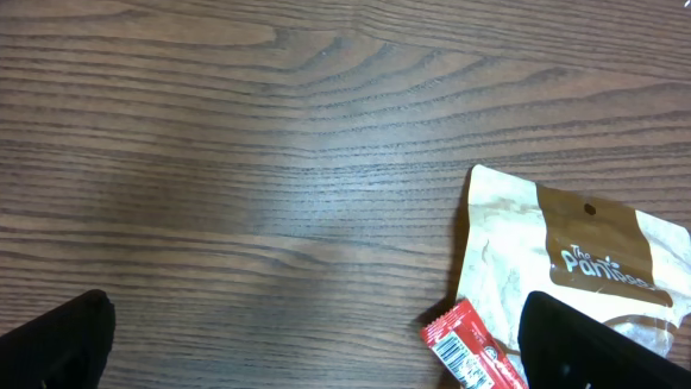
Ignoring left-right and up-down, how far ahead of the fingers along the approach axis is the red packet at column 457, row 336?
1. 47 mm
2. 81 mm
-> 2
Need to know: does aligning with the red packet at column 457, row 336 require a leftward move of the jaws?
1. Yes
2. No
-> 2
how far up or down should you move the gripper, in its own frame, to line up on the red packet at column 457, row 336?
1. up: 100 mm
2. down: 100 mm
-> 2
